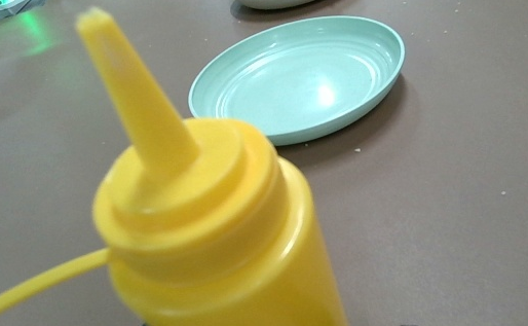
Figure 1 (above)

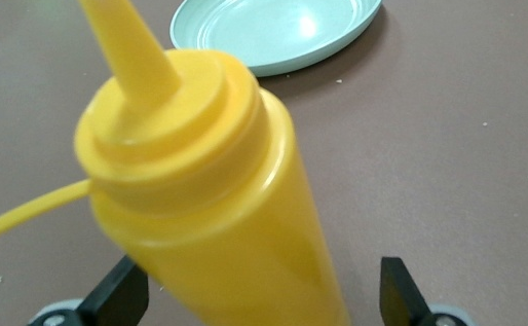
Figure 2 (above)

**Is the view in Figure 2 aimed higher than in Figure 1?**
No.

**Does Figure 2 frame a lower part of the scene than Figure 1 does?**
Yes.

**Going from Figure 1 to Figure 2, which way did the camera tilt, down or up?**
Down.

